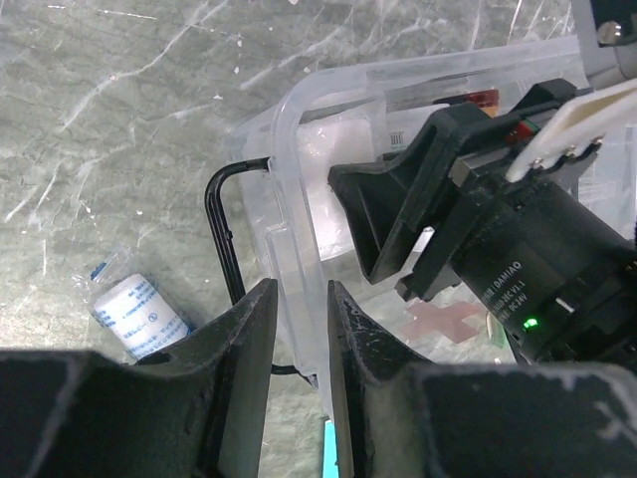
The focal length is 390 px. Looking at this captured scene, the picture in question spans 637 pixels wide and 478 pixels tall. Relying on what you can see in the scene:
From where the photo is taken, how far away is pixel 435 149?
0.14 m

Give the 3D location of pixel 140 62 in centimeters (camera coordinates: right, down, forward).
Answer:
(-9.9, -10.1, 21.7)

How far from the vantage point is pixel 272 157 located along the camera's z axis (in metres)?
0.14

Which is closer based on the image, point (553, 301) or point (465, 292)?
point (553, 301)

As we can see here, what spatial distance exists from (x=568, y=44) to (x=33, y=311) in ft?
1.03

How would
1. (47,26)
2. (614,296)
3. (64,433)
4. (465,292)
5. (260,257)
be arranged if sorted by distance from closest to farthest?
(64,433) < (614,296) < (47,26) < (260,257) < (465,292)

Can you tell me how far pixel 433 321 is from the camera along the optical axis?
0.34 meters

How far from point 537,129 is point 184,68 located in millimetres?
190

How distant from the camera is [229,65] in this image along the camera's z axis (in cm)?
23.6

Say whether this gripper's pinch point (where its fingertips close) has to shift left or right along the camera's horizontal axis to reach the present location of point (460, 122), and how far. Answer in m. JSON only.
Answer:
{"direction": "right", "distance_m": 0.048}

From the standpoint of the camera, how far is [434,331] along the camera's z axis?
1.125 feet

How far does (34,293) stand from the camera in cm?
21.6

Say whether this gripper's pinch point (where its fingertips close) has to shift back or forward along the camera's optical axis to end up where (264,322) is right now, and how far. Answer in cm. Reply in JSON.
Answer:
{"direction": "back", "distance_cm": 3.5}

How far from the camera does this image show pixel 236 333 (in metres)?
0.09

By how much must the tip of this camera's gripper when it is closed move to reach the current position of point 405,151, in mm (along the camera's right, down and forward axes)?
(35, -56, 13)

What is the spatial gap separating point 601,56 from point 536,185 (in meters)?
0.05

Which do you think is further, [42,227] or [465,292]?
[465,292]

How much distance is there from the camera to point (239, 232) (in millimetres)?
257

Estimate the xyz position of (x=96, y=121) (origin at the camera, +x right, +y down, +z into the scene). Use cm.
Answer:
(-12.3, -6.6, 21.4)

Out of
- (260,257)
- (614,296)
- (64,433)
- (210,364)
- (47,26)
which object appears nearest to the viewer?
(64,433)

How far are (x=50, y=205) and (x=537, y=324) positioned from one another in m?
0.24

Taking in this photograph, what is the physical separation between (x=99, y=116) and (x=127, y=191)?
4.4cm

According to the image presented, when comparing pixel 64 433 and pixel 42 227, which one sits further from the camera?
pixel 42 227

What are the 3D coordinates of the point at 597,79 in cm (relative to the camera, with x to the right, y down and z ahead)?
(8.5, -4.9, 11.6)

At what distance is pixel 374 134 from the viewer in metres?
0.26

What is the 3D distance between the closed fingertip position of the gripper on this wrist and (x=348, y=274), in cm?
14.9

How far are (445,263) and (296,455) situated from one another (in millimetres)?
225
